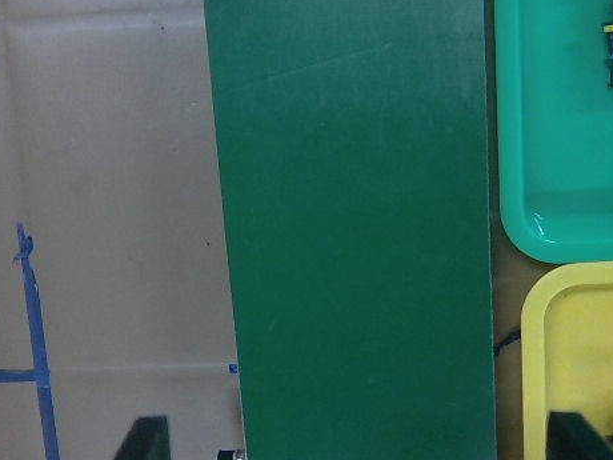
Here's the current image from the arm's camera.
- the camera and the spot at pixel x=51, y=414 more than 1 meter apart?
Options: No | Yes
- No
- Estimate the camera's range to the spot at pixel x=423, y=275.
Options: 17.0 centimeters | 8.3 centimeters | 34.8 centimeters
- 34.8 centimeters
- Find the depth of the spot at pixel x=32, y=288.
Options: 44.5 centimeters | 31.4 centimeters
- 44.5 centimeters
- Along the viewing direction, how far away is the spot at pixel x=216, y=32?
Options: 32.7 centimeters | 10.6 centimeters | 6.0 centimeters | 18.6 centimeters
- 32.7 centimeters
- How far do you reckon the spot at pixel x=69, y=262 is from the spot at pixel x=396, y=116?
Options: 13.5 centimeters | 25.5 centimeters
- 25.5 centimeters
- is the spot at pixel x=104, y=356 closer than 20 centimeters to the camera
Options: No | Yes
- No
